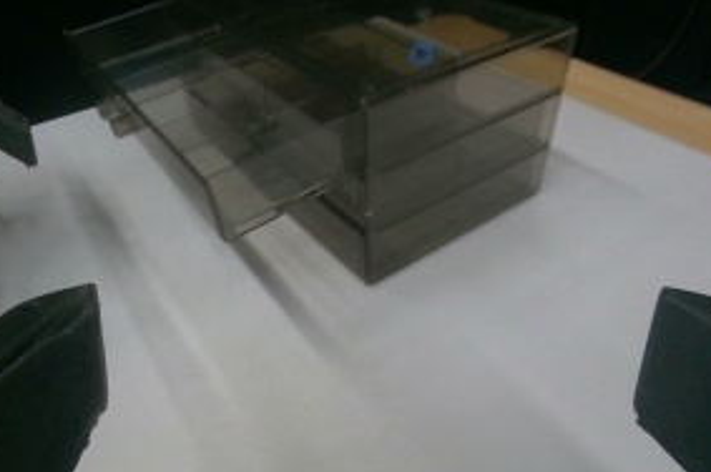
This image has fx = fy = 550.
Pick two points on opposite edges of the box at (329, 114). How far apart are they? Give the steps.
Physical size: about 28.6 cm
Endpoints: (75, 51), (540, 167)
Size in the image = sqrt((540 - 75)^2 + (167 - 51)^2) = 479 px
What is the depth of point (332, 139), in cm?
22.9
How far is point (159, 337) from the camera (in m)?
0.282
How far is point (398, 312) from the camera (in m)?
0.280
